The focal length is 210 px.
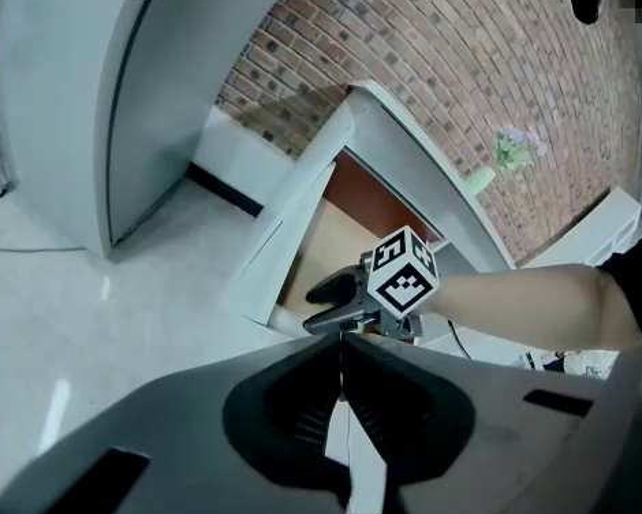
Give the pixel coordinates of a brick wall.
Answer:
[476,38]

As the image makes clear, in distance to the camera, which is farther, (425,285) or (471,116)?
(471,116)

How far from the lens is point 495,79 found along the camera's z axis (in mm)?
507

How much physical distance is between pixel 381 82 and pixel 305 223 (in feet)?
2.46

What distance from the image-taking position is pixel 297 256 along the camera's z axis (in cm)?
38.2

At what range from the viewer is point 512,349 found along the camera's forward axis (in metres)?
1.09

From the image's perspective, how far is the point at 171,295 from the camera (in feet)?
2.12

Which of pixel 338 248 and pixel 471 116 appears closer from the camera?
pixel 338 248

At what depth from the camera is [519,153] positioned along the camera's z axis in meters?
0.43

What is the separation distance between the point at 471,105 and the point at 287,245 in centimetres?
100.3

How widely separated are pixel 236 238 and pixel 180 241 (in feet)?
0.81

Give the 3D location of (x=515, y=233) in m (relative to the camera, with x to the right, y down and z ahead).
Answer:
(1.407, -0.137, 1.121)

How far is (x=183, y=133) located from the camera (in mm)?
606

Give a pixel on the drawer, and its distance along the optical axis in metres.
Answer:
(313, 246), 0.406 metres

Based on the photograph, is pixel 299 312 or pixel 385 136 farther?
pixel 299 312

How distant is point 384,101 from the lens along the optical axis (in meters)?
0.20

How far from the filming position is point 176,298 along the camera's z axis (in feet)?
2.14

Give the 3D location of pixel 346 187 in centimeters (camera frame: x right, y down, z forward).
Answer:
(5.0, -13.9, 39.6)

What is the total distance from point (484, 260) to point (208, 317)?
2.937 ft
